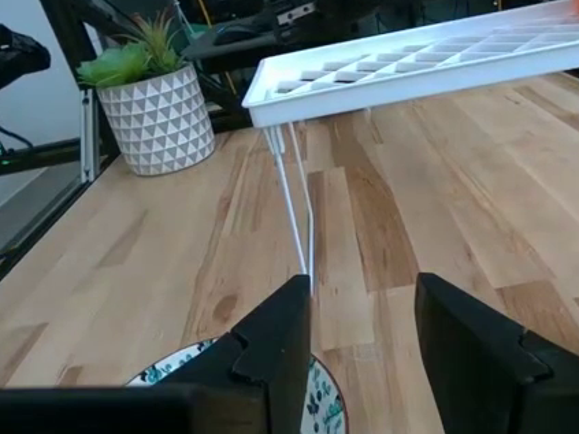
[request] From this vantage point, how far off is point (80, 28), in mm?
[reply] ~671 millimeters
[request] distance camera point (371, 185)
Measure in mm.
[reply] ~470 millimeters
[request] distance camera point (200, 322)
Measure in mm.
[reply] ~343 millimeters
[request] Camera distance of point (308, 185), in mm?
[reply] ~504 millimeters
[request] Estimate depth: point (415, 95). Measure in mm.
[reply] ~249 millimeters
